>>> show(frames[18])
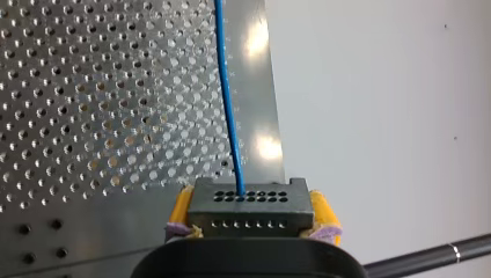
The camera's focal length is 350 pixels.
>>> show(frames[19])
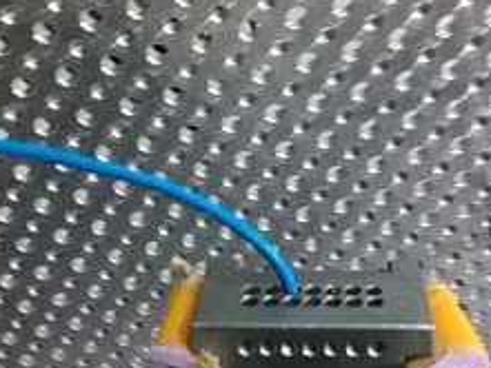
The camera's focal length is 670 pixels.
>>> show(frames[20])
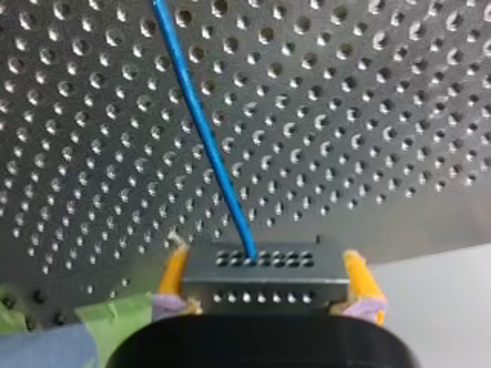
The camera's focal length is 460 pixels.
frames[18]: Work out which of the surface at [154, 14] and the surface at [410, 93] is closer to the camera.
The surface at [154, 14]
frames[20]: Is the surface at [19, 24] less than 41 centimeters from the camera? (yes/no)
Yes
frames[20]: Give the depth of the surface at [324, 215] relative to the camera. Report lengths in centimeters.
31.8 centimeters
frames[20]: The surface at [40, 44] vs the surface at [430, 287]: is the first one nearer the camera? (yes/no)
Yes
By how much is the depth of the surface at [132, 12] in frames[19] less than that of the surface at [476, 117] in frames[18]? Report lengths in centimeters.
99.3 centimeters
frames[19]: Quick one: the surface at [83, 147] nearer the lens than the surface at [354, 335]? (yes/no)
No
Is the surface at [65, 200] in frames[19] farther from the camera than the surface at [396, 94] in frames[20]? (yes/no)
Yes
